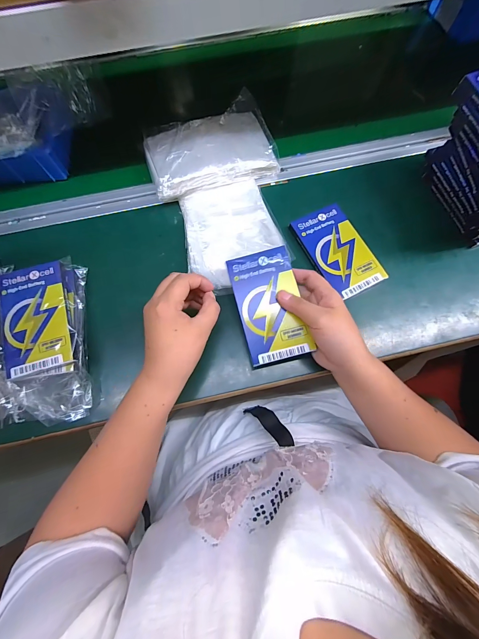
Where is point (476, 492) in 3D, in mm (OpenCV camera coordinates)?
(164, 119, 203)

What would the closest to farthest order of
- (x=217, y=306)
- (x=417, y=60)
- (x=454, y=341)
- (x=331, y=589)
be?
(x=331, y=589), (x=217, y=306), (x=454, y=341), (x=417, y=60)

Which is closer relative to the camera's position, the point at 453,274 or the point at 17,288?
the point at 17,288

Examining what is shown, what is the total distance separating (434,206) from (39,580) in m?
0.61

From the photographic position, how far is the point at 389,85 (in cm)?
68.6

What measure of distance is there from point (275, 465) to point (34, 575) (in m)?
0.21

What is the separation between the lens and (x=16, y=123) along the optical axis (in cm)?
33.9

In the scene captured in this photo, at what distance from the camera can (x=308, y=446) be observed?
28.3cm

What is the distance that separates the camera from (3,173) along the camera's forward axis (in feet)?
1.34

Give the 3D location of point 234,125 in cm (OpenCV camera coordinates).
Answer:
(-0.9, -30.1, 42.6)

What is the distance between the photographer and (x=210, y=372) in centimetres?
35.8

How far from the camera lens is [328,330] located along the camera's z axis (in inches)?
11.82

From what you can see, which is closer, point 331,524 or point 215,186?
point 331,524

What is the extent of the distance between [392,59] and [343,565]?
925mm

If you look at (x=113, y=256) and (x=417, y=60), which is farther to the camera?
(x=417, y=60)

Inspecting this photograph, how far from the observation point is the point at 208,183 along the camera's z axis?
40.5 centimetres

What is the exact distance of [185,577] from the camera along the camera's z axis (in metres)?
0.18

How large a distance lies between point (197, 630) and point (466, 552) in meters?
0.16

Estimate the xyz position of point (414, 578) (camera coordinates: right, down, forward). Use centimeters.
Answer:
(9.8, 14.6, 16.6)

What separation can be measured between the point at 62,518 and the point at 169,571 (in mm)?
134

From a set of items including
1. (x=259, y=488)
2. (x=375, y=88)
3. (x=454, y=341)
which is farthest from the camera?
(x=375, y=88)

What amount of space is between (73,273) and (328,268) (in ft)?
1.12

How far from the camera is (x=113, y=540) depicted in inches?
10.02
